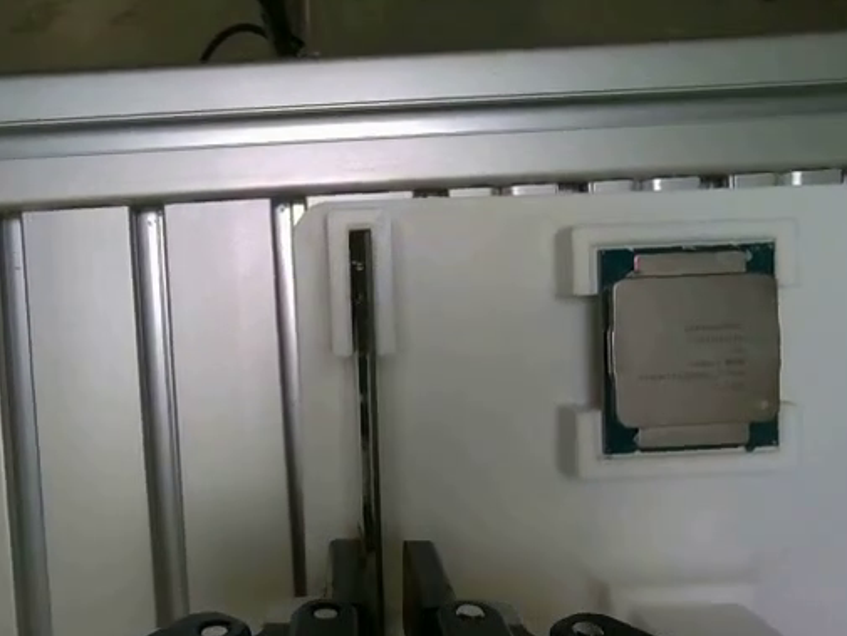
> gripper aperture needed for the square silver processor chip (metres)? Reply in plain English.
Around 0.042 metres, I'd say.
